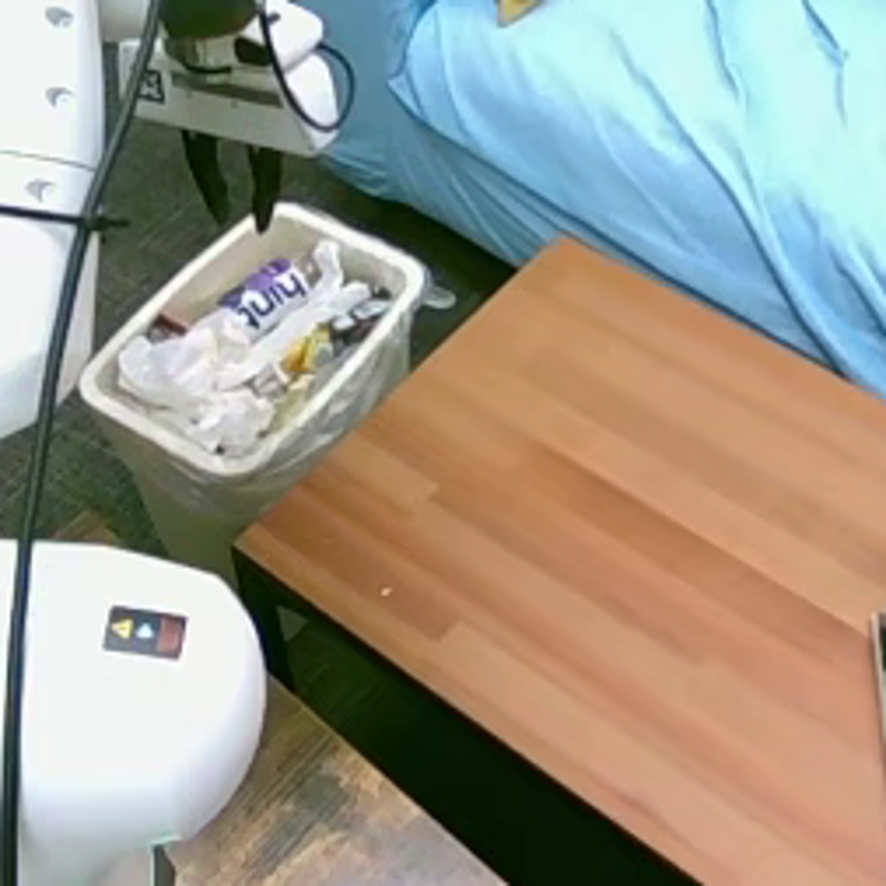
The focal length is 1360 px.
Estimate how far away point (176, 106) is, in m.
1.153
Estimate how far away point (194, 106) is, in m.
1.143
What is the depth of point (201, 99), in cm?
113.5
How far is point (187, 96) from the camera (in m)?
1.140
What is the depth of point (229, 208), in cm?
122.3
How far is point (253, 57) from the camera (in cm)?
106.1
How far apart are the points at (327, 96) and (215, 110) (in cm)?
10.1
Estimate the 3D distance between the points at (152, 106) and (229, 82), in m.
0.093
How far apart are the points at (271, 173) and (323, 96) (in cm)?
10.4
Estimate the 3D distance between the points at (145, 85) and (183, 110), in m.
0.041
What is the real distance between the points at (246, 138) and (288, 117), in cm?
5.5
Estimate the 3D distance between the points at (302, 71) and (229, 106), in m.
0.080
